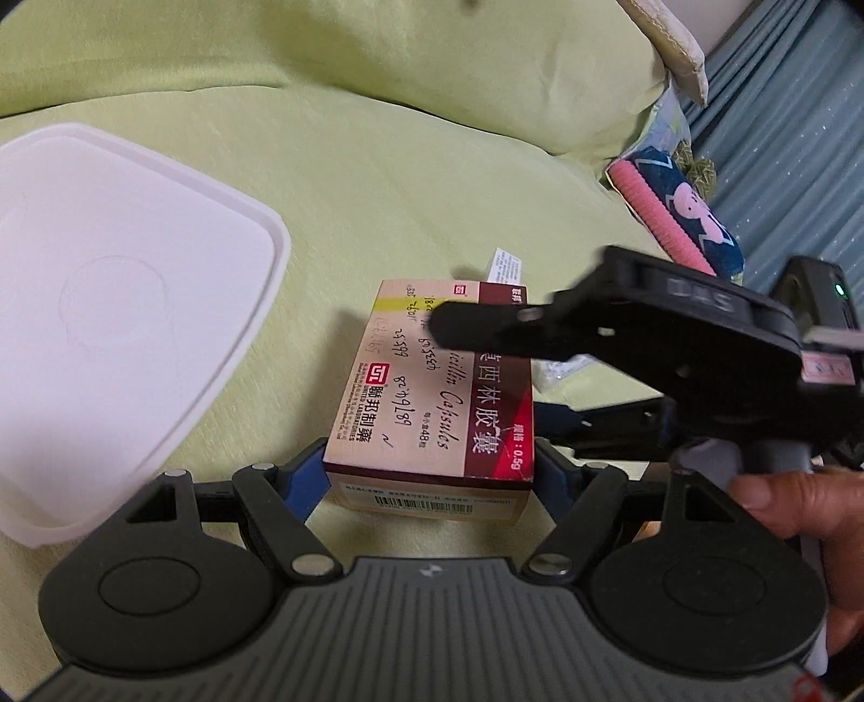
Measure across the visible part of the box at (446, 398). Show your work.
True size ≈ 6.6 cm
Edge pixels: (345, 390), (532, 405)
Size in the image = √((532 - 345)² + (405 - 390)²) = 188 px
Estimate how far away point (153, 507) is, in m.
0.074
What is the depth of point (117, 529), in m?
0.057
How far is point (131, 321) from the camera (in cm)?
15.8
